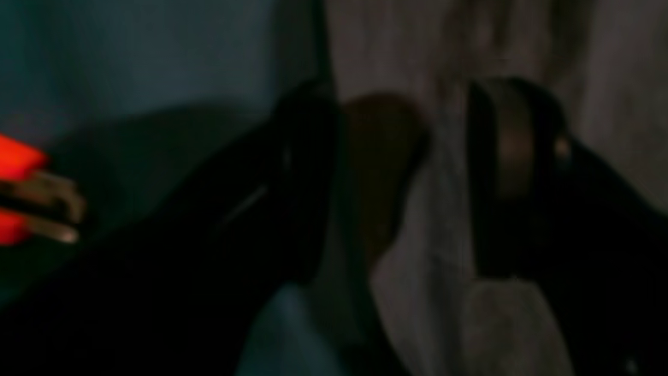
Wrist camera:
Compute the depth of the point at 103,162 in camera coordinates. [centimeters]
16.1
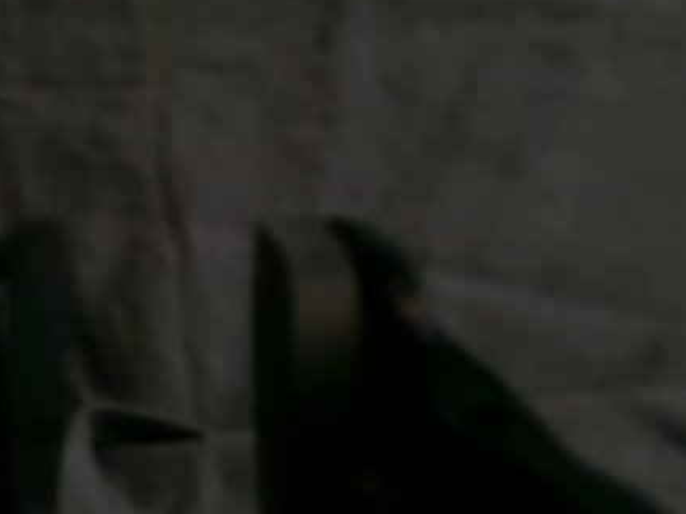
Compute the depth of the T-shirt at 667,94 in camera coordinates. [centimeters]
25.4
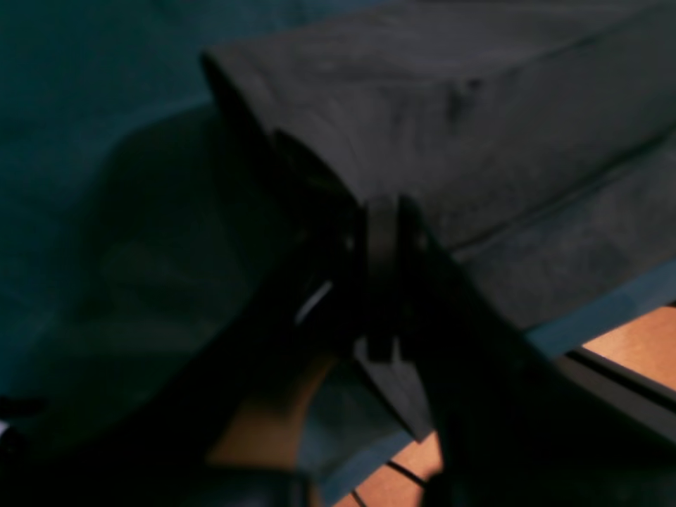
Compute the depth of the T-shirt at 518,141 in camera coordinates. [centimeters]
16.4
